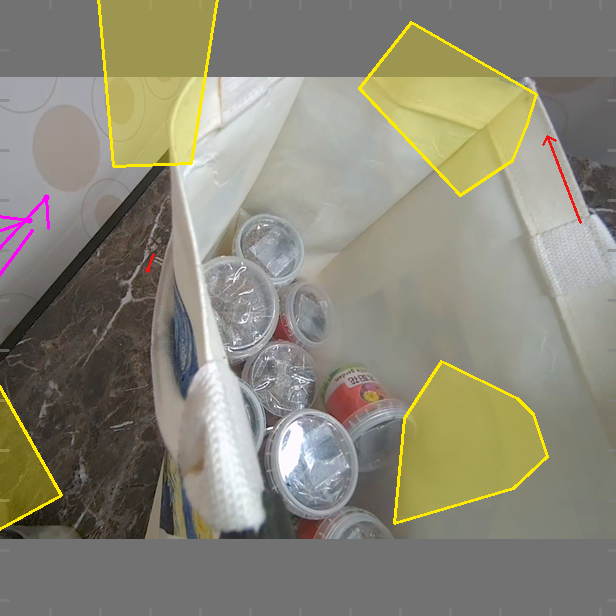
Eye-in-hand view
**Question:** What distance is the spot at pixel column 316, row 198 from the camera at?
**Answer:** 12.0 inches

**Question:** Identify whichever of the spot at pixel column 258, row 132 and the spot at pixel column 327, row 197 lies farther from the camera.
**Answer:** the spot at pixel column 327, row 197

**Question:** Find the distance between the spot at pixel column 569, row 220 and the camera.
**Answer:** 8.2 inches

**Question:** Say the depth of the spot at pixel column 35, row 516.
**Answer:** 12.6 inches

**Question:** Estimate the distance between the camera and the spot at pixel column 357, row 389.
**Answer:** 11.9 inches

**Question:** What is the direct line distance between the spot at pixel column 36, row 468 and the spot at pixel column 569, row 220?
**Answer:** 19.7 inches

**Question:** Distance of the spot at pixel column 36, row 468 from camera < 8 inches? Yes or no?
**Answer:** no

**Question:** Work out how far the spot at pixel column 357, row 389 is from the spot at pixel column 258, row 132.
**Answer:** 7.9 inches

